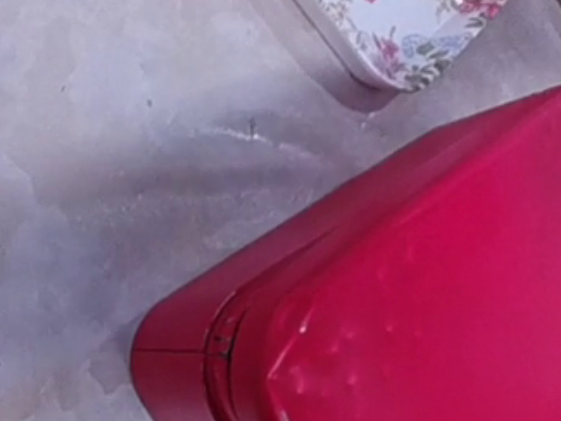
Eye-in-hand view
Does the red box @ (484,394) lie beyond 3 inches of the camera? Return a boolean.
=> true
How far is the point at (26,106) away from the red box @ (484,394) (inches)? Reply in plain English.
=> Just about 6 inches.
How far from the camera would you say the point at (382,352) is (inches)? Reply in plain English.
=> I'd say 5 inches.
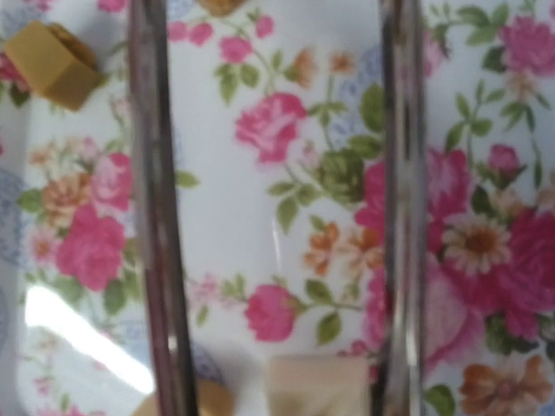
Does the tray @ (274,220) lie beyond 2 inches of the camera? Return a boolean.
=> true
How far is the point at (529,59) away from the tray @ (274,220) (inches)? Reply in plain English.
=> Just about 3 inches.
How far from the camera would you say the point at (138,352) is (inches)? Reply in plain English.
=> I'd say 5 inches.
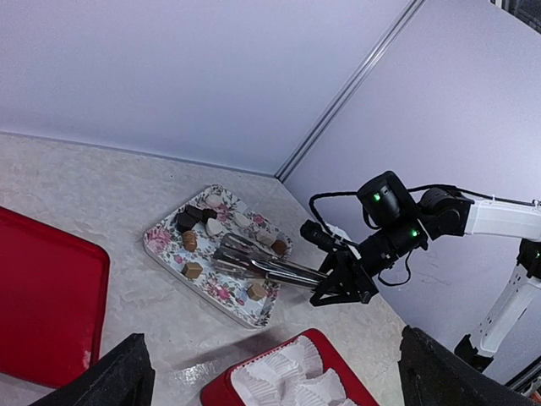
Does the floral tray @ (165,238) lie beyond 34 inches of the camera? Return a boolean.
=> false
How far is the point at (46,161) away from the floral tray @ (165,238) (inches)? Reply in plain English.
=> Just about 9 inches.
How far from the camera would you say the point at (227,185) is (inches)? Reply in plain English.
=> I'd say 28 inches.
